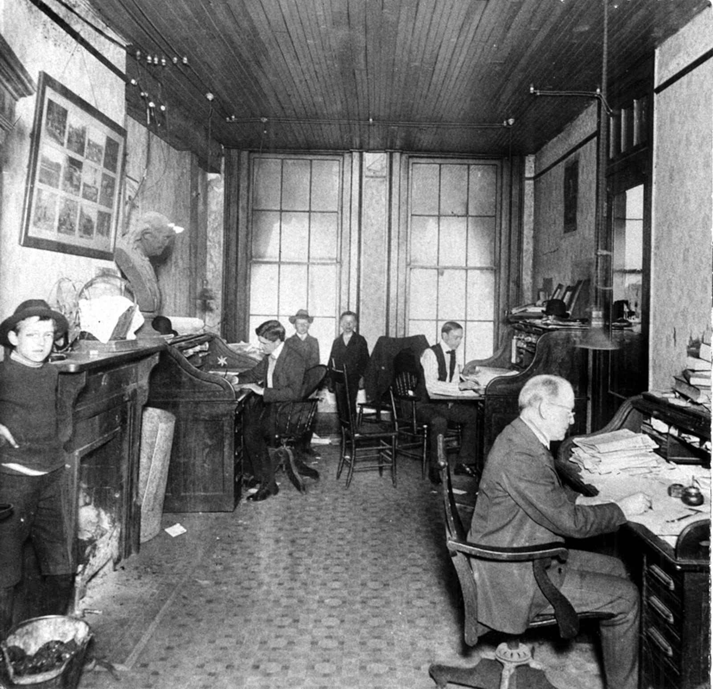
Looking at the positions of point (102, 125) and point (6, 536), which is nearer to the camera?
point (6, 536)

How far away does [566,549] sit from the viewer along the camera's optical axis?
2.54m

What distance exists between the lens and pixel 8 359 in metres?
2.88

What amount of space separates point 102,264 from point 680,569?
13.6ft

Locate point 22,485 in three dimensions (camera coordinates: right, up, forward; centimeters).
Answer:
(-142, -60, 289)

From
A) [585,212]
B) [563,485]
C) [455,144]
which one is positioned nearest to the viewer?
[563,485]

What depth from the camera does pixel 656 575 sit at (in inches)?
99.9

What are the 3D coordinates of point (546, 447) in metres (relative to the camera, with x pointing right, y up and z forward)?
(0.80, -0.43, 2.85)

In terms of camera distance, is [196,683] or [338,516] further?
[338,516]

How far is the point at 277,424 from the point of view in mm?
5820

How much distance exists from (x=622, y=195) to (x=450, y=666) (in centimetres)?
449

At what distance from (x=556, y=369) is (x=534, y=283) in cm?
305

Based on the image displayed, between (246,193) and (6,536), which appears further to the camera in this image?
(246,193)

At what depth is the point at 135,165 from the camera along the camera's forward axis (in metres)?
6.27

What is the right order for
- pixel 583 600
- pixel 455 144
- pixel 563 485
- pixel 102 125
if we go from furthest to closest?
1. pixel 455 144
2. pixel 102 125
3. pixel 563 485
4. pixel 583 600

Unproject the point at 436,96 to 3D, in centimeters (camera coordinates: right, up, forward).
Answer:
(77, 238, 653)

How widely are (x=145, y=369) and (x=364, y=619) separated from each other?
206cm

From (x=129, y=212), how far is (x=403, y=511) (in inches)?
139

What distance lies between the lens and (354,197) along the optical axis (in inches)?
357

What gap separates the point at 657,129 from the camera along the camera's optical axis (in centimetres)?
508

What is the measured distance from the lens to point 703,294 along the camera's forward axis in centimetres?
431

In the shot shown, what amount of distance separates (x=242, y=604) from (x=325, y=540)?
1.08 meters

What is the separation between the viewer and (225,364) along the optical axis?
7.05 metres
